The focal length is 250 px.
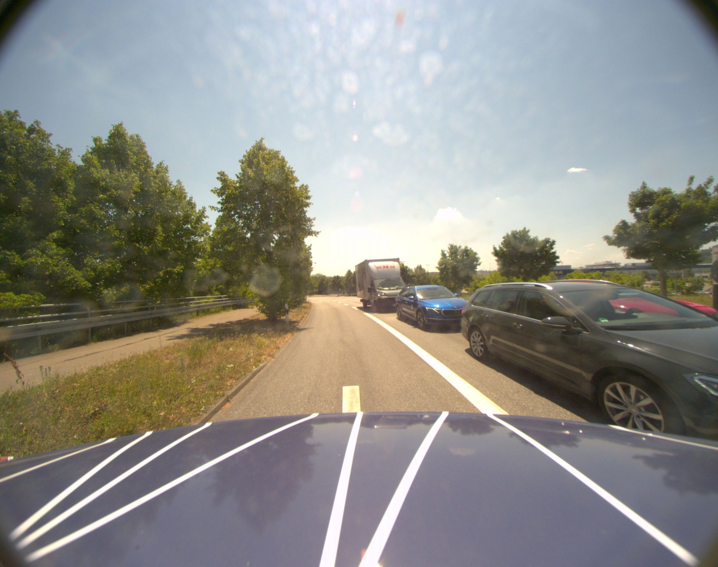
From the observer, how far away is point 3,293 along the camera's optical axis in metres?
6.08

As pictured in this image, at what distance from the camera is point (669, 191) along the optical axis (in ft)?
57.6

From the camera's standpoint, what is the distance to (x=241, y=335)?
8701mm

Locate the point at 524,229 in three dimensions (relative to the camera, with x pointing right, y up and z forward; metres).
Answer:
(21.59, 7.50, 33.12)

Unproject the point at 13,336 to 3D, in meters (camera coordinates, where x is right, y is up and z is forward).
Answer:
(-7.84, -1.13, 5.69)

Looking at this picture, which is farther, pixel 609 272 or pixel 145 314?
pixel 609 272

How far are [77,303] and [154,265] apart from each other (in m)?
3.58

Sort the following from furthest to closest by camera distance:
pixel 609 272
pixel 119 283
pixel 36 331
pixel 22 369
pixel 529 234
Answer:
pixel 609 272 > pixel 529 234 > pixel 119 283 > pixel 36 331 > pixel 22 369

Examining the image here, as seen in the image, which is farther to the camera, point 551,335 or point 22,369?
point 22,369

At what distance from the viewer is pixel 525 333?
11.7ft

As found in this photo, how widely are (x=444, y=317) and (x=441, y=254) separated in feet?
126

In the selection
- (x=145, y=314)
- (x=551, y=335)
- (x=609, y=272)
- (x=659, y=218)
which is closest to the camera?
(x=551, y=335)

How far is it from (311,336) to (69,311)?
6898mm

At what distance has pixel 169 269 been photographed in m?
11.0

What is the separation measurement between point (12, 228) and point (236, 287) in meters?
15.7

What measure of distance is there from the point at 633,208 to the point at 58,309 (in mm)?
32067

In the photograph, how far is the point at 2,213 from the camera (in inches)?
269

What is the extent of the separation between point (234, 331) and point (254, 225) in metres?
5.74

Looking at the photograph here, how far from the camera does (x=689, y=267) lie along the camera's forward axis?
75.0ft

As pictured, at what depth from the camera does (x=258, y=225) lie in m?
10.5

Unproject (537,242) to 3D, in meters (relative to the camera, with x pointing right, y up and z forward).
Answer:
(21.27, 5.31, 30.29)

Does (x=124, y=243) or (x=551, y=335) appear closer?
(x=551, y=335)

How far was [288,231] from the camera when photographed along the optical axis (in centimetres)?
1100
